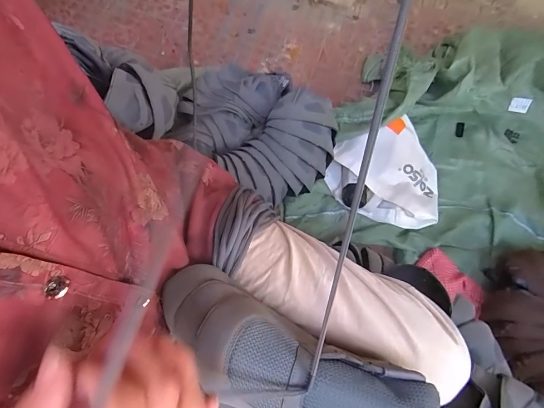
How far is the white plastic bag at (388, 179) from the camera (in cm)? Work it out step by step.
Edges: (405, 114), (405, 229)
Real span ≈ 29.7 cm
Apparent span = 229 − 114 = 115 px
Focal length ≈ 310 px
Distance = focal length × real span / apparent span = 310 × 29.7 / 115 = 80.1 cm
